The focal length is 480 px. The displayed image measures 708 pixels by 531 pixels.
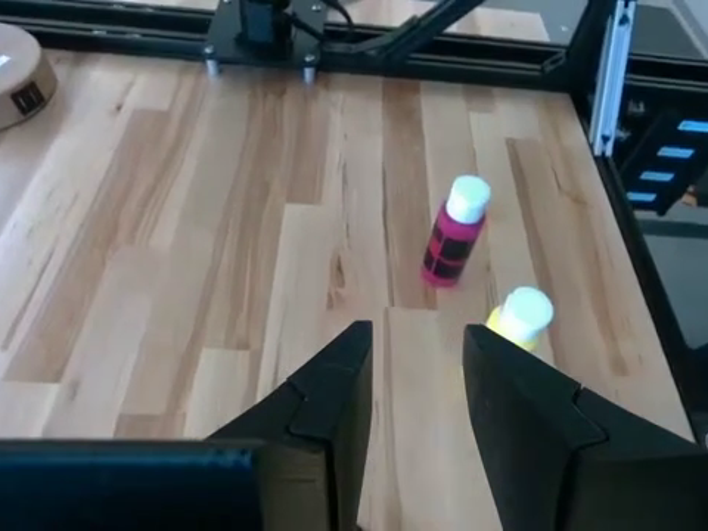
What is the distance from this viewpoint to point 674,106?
559 millimetres

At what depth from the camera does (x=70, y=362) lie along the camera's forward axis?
337 millimetres

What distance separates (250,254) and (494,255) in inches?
8.22

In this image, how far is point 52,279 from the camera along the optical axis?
37.4cm

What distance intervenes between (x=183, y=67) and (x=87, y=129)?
0.129 m

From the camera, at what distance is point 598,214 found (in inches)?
17.69

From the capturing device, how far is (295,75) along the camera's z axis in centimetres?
54.2

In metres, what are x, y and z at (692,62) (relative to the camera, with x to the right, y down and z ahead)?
(0.419, -0.251, 0.569)

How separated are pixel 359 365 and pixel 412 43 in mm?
513

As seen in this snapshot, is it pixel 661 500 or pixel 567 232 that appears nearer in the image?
pixel 661 500

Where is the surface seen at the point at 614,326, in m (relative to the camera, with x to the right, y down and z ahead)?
(0.213, 0.050, 0.378)

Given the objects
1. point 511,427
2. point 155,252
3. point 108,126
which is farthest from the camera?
point 108,126

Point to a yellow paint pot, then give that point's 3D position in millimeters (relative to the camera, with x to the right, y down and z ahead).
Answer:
[521, 313], at (96, 27, 268)

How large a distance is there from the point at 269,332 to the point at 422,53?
0.385m

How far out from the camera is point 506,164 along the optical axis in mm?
481

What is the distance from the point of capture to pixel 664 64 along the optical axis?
0.565m

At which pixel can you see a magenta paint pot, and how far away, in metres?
(457, 238), 0.338 metres

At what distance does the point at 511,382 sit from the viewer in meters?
0.075

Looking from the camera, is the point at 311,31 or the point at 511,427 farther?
the point at 311,31
